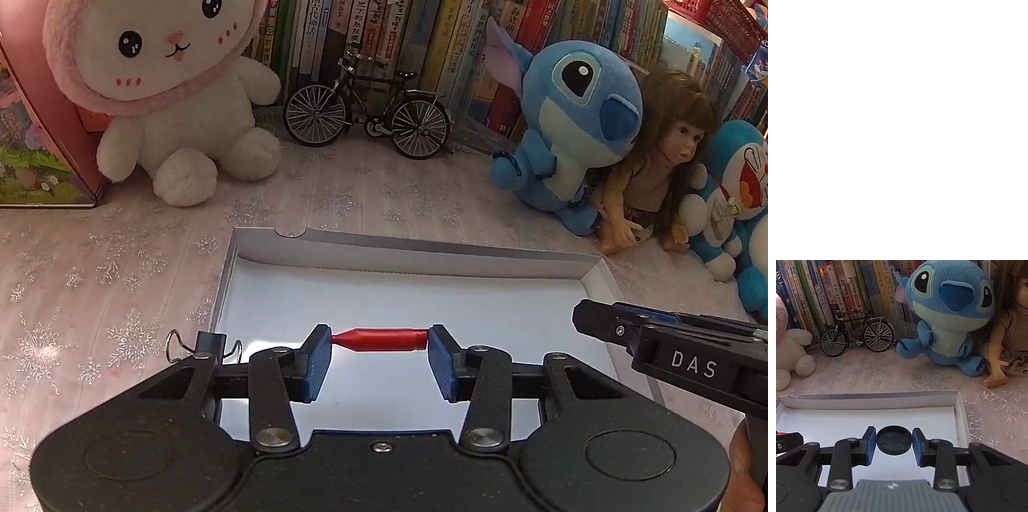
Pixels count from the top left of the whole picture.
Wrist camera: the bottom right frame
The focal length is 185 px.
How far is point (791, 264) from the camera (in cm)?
29.3
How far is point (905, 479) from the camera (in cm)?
19.4
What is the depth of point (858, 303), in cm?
38.6
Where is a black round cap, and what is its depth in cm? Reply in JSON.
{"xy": [894, 439], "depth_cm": 14.1}
